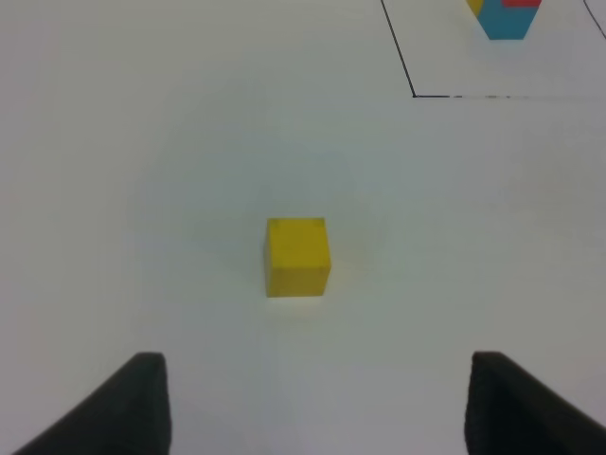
Prompt: If a line-scan sensor read this frame column by column starting from the right edge, which would it capture first, the yellow block near (297, 253) or the blue block near (502, 23)?
A: the yellow block
B: the blue block
Response: B

Prompt: Sweeping your gaze from the left side of the picture, which of the yellow block near (297, 253) or the blue block near (502, 23) would you notice earlier?
A: the yellow block
B: the blue block
Response: A

